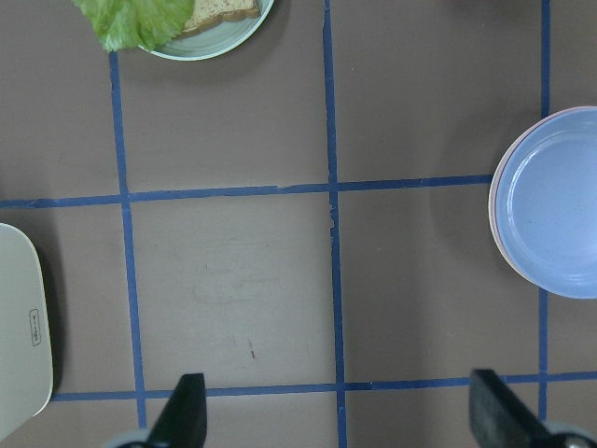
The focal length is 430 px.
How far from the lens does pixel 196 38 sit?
0.46m

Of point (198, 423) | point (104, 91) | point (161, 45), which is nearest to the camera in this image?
point (198, 423)

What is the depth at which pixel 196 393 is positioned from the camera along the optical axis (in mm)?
133

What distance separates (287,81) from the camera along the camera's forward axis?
1.588 ft

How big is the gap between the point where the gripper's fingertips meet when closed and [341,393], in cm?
38.7

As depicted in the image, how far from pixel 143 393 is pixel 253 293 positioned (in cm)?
18.3

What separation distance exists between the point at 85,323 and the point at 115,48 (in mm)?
314

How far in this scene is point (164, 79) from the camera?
48.5 cm

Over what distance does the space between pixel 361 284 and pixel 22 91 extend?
447 millimetres

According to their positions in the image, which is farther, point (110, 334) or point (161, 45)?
point (110, 334)

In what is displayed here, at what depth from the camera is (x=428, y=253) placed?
500mm

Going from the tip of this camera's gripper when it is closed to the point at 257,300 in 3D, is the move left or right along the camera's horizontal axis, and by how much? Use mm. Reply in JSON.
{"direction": "left", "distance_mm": 64}

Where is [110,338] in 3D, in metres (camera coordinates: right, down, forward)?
(-0.229, 0.137, 0.514)

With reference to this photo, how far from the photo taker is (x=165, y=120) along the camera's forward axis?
0.49m

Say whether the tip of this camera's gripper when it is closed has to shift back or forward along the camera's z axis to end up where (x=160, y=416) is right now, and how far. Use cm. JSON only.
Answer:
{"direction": "back", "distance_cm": 4.2}

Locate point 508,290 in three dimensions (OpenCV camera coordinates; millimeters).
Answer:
(241, 79, 503)

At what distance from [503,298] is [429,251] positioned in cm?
10.3

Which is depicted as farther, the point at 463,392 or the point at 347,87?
the point at 463,392

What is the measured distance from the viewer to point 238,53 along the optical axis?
18.96 inches

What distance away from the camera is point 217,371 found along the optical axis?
0.52 meters

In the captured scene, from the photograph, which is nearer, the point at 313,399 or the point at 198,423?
the point at 198,423

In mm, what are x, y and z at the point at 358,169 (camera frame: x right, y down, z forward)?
(64, -61, 492)

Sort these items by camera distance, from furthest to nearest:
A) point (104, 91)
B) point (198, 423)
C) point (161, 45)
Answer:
point (104, 91) → point (161, 45) → point (198, 423)

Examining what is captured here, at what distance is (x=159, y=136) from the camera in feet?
1.61

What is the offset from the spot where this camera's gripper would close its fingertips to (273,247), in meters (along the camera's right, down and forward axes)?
(-0.045, -0.030, 0.341)

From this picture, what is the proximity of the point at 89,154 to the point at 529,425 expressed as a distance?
0.51 meters

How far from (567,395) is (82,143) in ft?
2.10
